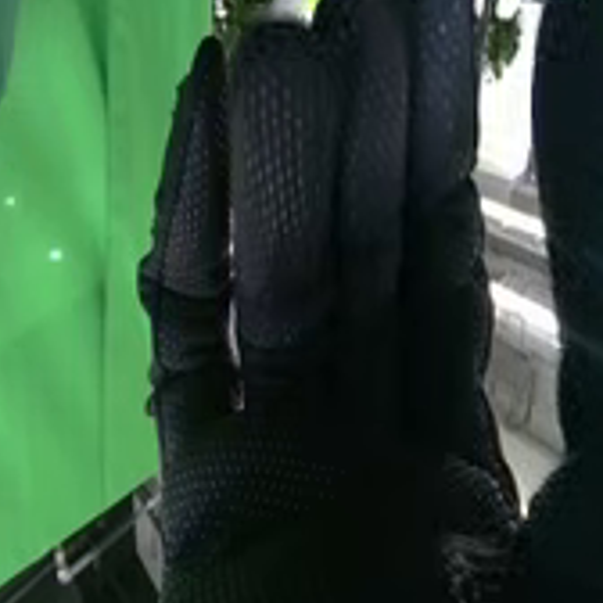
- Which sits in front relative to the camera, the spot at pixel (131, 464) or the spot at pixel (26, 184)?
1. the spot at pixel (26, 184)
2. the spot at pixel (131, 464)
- 1. the spot at pixel (26, 184)
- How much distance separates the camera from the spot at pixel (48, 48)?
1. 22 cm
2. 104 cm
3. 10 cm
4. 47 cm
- 2. 104 cm
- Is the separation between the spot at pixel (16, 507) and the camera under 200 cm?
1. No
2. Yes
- 2. Yes
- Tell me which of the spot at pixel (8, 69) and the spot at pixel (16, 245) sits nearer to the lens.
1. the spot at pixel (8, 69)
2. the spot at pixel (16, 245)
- 1. the spot at pixel (8, 69)
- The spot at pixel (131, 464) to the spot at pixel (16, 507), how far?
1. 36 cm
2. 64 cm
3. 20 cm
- 1. 36 cm
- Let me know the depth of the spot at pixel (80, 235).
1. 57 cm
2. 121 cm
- 2. 121 cm
